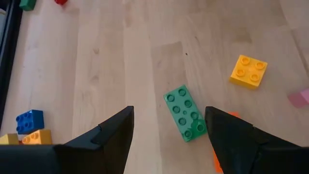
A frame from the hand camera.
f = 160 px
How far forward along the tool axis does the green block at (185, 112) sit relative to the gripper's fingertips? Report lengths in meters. Approx. 0.072 m.
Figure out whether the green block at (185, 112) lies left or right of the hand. Right.
